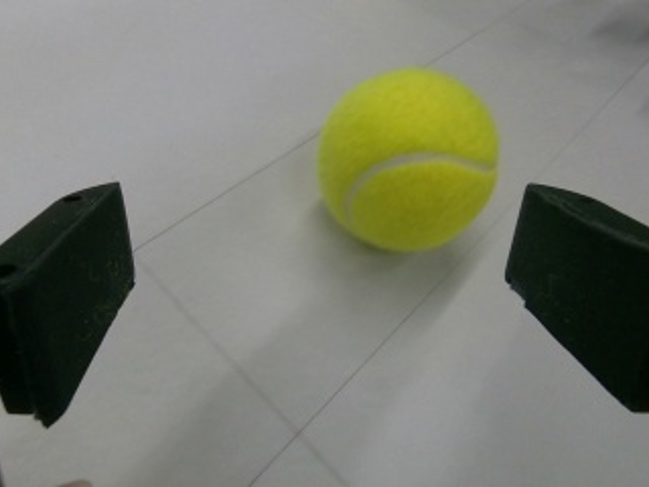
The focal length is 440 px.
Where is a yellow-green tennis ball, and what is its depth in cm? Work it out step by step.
Pixel: (410, 134)
Edges: (408, 70), (408, 250)
Span in pixels = 250 - 70 = 180 px
Actual span ≈ 6.1 cm
Depth = focal length · actual span / span in pixels = 440 · 6.1 / 180 = 14.9 cm
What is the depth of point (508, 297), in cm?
17.5
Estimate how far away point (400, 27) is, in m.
0.29
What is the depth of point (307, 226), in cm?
18.7
